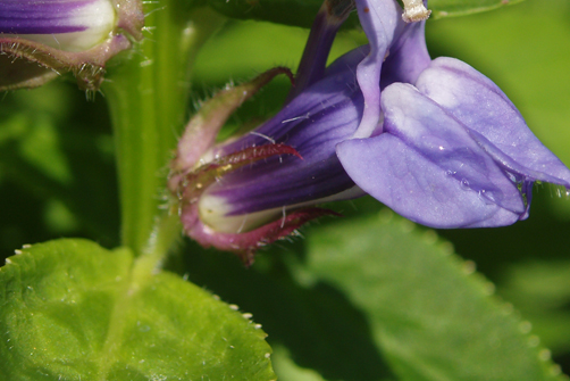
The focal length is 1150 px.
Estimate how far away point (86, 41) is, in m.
0.08
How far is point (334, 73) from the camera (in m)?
0.08
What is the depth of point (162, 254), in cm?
9.3
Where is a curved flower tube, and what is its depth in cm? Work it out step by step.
Position in the image: (365, 135)
Edge pixels: (174, 166), (518, 112)
Size in the image = sqrt((518 - 174)^2 + (166 - 112)^2) = 348 px
Physical size ≈ 2.3 cm
Depth = focal length * physical size / size in the image = 1150 * 2.3 / 348 = 7.6 cm
